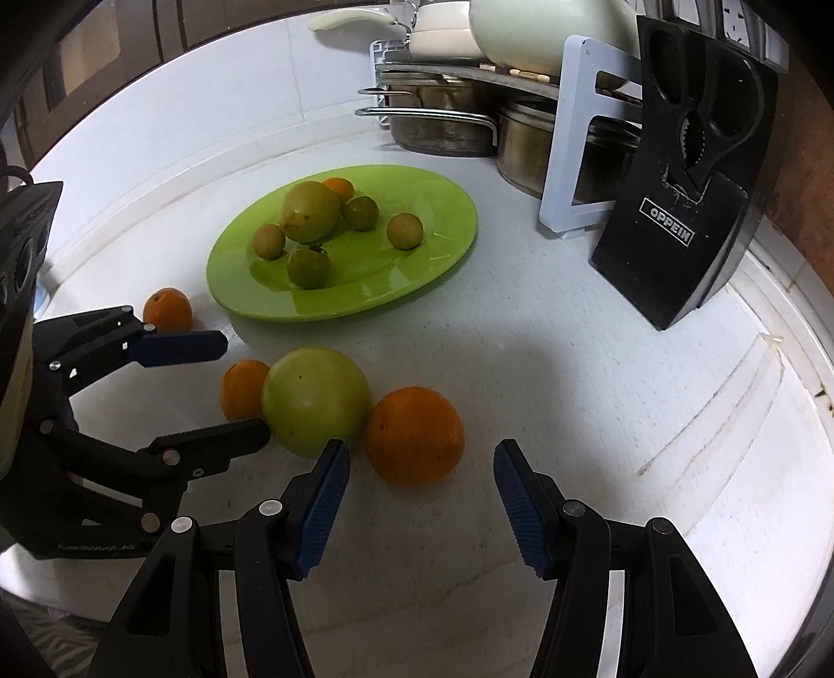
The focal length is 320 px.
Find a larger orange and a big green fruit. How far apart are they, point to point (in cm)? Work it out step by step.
Larger orange: pixel (414, 435), depth ≈ 11.2 cm
Big green fruit: pixel (315, 399), depth ≈ 11.6 cm
Gap across the image ≈ 3.9 cm
Depth gap = 11.6 − 11.2 = 0.4 cm
Distance = √(gap across the image² + depth gap²) = √(3.9² + 0.4²) = 3.9 cm
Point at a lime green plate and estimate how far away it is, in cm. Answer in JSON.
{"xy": [448, 245], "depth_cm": 20.5}
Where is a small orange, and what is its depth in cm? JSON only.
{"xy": [242, 388], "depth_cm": 13.6}
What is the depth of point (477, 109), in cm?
28.9
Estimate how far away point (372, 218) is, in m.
0.231
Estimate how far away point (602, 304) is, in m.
0.196
